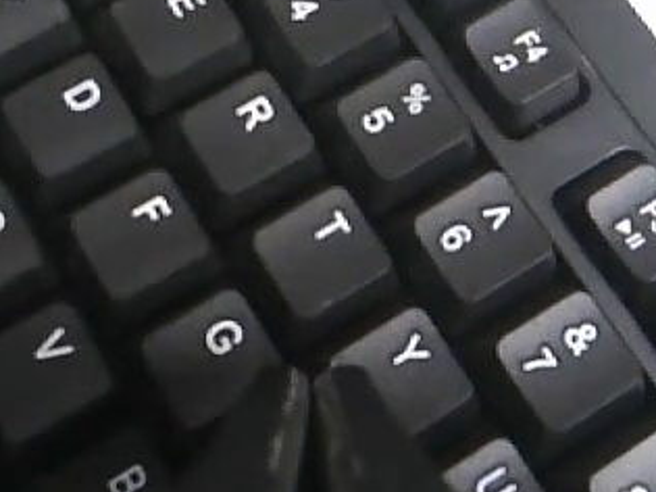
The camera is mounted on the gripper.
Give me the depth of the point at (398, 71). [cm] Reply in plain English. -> Its depth is about 13.8 cm.
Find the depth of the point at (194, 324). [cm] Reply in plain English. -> Around 12.8 cm.
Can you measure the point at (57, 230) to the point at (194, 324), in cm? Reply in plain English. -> ~2.2 cm
